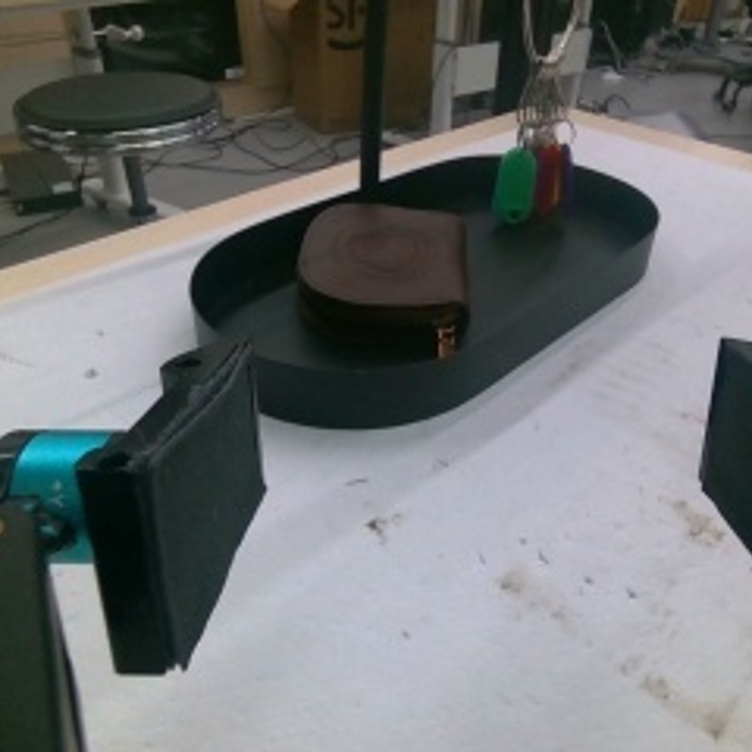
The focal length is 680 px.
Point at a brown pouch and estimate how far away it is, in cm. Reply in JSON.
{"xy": [383, 267], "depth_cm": 33.6}
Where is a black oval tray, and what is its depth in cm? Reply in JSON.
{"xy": [553, 264], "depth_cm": 40.7}
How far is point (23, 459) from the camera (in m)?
0.078
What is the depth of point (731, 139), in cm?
277.8
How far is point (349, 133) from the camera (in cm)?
261.2
